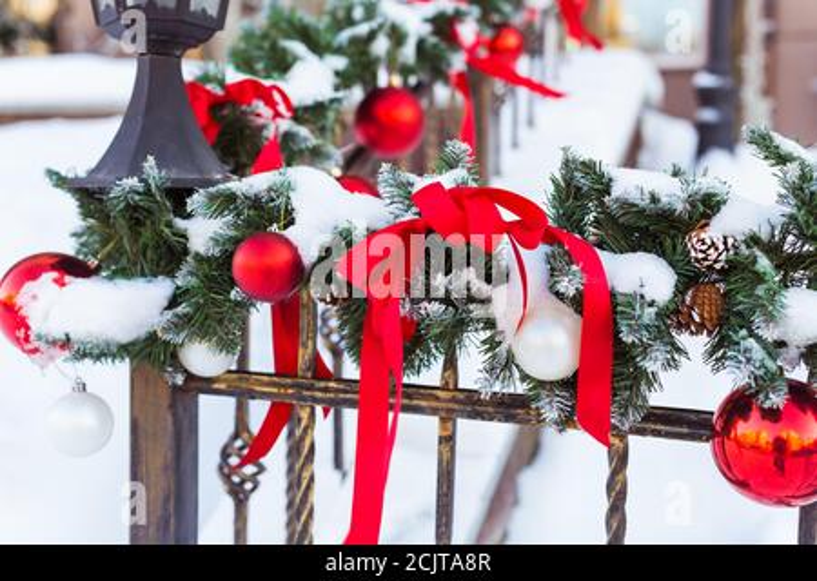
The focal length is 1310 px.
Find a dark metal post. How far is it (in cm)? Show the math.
Pixel: (302, 438)
Endpoints: (298, 543), (307, 289)
Apparent size = sqrt((307 - 298)^2 + (543 - 289)^2) = 254 px
Real size ≈ 31.7 cm
Depth = focal length * real size / apparent size = 1310 * 31.7 / 254 = 163.5 cm
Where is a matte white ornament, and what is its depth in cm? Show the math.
Pixel: (549, 342)
Endpoints: (541, 380), (558, 300)
Apparent size = sqrt((558 - 541)^2 + (380 - 300)^2) = 82 px
Real size ≈ 8.4 cm
Depth = focal length * real size / apparent size = 1310 * 8.4 / 82 = 134.2 cm
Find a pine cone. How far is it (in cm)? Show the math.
Pixel: (708, 247)
Endpoints: (687, 235), (725, 258)
Apparent size = sqrt((725 - 687)^2 + (258 - 235)^2) = 44 px
Real size ≈ 4.6 cm
Depth = focal length * real size / apparent size = 1310 * 4.6 / 44 = 137.0 cm
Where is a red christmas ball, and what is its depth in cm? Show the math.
Pixel: (267, 267)
Endpoints: (236, 253), (300, 282)
Apparent size = sqrt((300 - 236)^2 + (282 - 253)^2) = 70 px
Real size ≈ 7.6 cm
Depth = focal length * real size / apparent size = 1310 * 7.6 / 70 = 142.2 cm
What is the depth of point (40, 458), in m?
2.200
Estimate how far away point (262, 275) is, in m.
1.421
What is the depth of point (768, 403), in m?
1.289
